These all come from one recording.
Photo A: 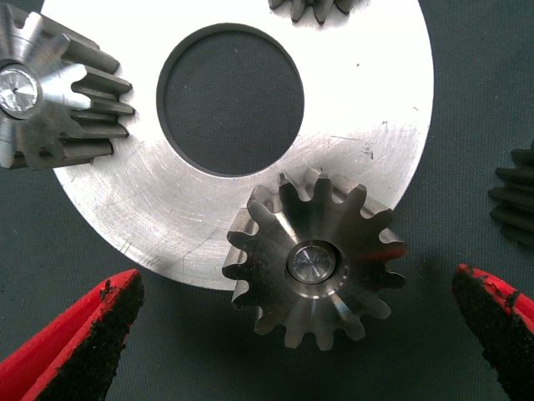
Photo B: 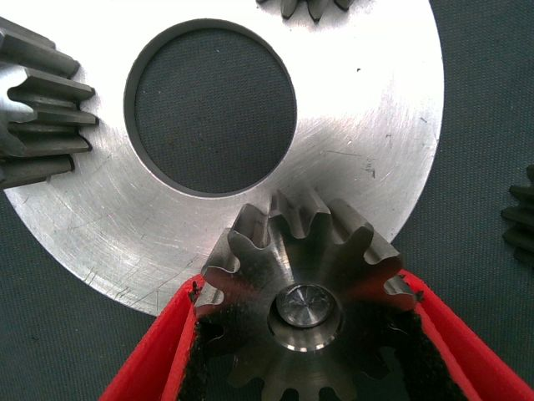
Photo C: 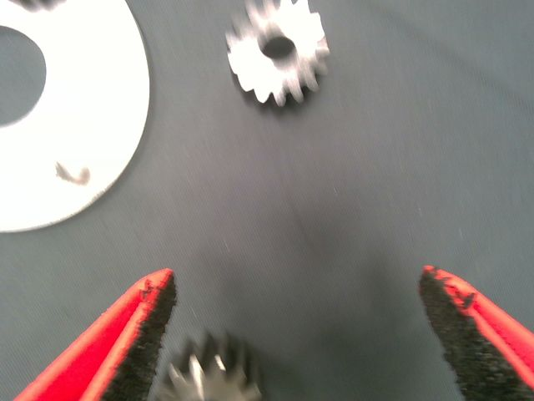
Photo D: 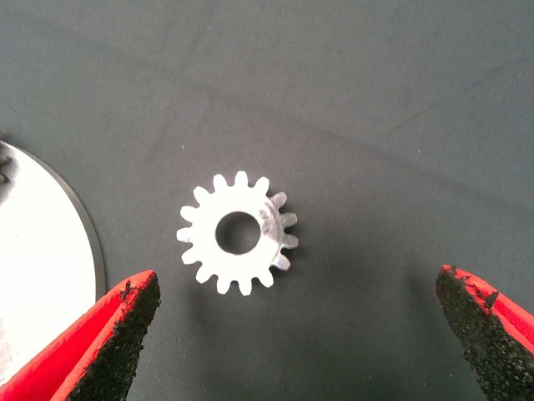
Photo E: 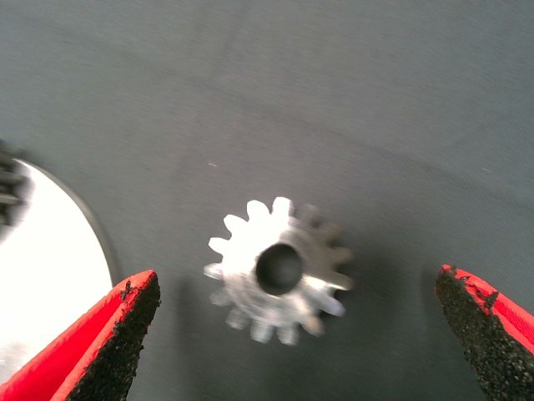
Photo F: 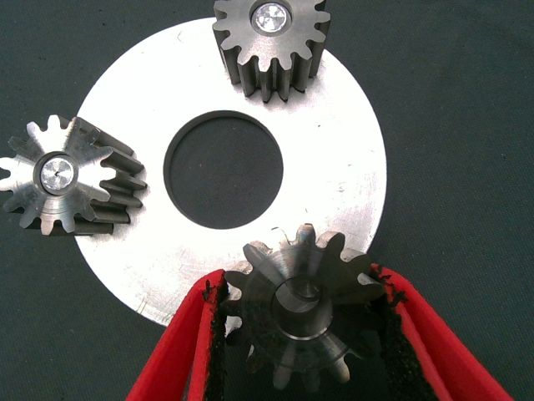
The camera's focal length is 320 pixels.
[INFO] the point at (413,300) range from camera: 0.076 meters.
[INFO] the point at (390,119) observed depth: 0.151 meters.
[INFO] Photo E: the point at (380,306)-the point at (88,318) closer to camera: The point at (88,318).
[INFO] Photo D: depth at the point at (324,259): 0.137 meters.
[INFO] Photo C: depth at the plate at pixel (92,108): 0.155 meters.
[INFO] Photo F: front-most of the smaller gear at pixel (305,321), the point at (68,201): The smaller gear at pixel (305,321).
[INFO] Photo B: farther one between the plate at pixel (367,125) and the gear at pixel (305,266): The plate.
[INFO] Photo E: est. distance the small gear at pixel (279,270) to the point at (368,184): 0.046 meters.
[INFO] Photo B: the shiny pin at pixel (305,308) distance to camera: 0.074 meters.
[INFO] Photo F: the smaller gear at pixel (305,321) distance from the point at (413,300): 0.027 meters.
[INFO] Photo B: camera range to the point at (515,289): 0.117 meters.
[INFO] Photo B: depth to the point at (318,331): 0.073 meters.
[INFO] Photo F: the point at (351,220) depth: 0.139 meters.
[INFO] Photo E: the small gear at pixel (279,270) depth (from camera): 0.113 meters.
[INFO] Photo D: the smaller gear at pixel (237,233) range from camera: 0.136 meters.
